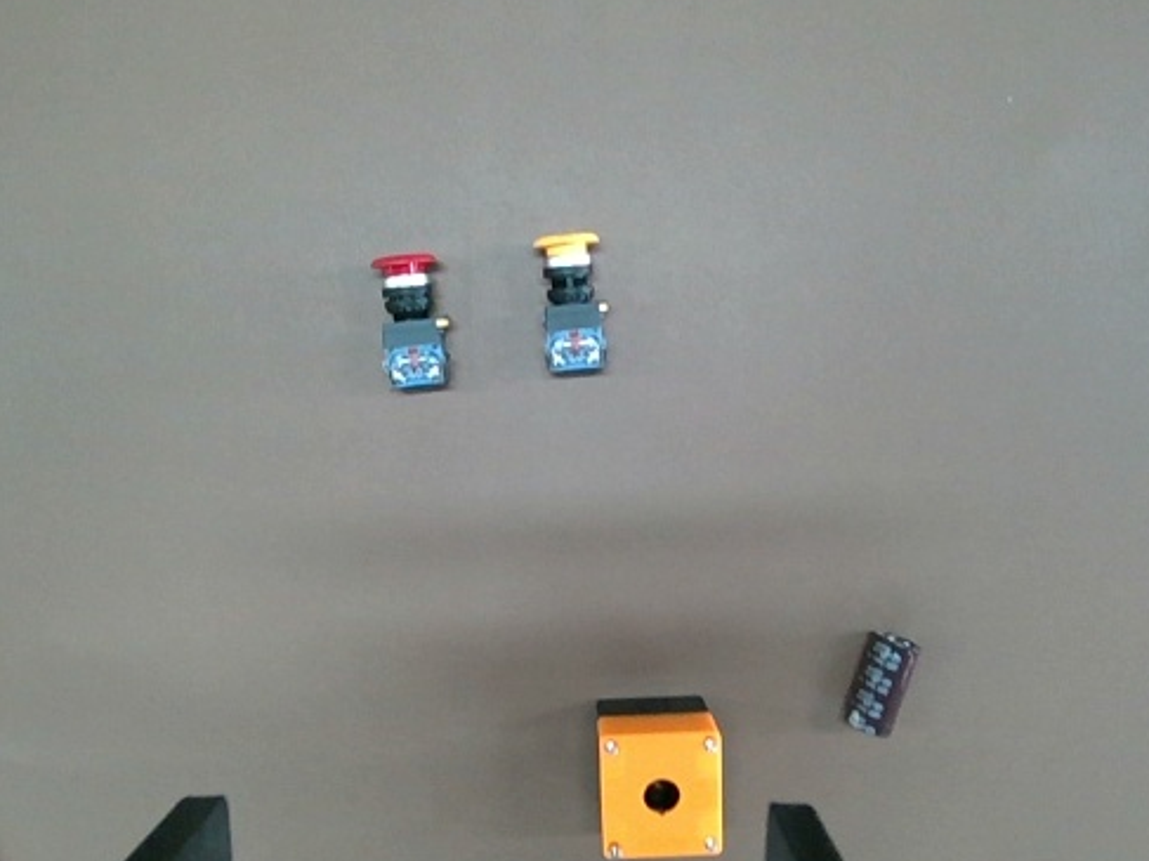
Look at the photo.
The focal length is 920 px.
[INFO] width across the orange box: 71 millimeters
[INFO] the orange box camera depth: 535 millimeters
